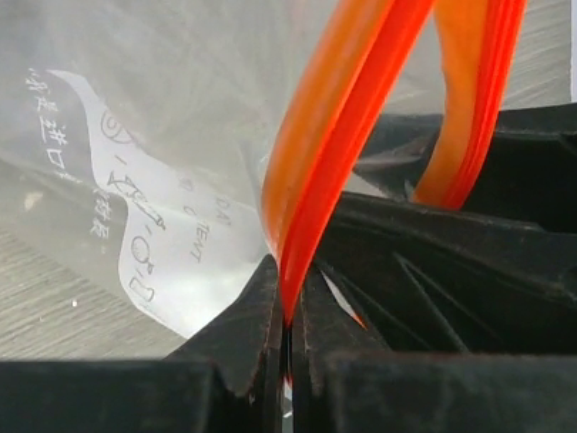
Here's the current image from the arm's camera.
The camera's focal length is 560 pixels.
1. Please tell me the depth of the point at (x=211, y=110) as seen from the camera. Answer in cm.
33.5 cm
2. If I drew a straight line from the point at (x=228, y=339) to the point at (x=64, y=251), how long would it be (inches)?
9.5 in
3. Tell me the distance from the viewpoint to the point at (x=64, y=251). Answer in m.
0.303 m
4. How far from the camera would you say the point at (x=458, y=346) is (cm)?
13.6 cm
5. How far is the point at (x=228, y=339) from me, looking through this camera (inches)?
3.5 in
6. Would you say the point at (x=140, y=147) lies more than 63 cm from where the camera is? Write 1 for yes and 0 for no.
0
